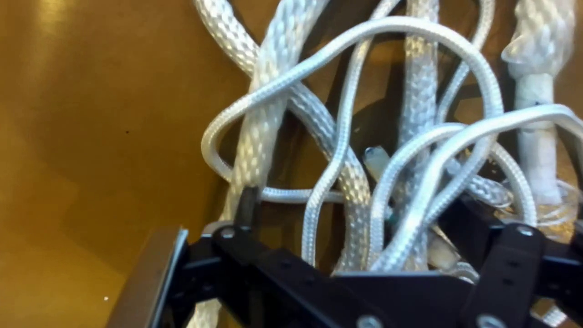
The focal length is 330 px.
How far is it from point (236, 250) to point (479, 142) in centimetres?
10.8

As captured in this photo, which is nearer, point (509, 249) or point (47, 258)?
point (509, 249)

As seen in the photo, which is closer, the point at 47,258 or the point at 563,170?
the point at 563,170

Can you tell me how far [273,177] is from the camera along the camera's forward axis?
16.9 centimetres

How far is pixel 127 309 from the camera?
8.1 cm

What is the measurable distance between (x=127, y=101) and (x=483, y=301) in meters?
0.163

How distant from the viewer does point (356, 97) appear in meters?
0.160

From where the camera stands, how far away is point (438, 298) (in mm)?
87

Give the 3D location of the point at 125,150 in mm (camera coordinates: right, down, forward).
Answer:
(-83, -7, 168)

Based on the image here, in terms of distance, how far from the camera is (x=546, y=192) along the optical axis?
0.487 feet

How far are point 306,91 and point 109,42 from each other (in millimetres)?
95

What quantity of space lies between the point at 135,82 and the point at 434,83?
0.139 meters

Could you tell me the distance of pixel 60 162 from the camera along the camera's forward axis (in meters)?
0.170

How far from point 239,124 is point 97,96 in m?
0.070

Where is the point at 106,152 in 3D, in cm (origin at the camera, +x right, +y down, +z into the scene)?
(-9.3, -0.6, 16.8)

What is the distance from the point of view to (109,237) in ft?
0.584

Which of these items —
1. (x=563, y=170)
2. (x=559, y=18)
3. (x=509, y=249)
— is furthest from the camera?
(x=563, y=170)

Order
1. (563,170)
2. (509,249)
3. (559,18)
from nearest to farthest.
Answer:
(509,249), (559,18), (563,170)

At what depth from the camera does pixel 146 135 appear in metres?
0.166

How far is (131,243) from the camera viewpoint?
0.179 meters

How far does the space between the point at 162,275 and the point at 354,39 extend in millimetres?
118

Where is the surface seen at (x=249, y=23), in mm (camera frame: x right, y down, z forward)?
(-19, -65, 153)
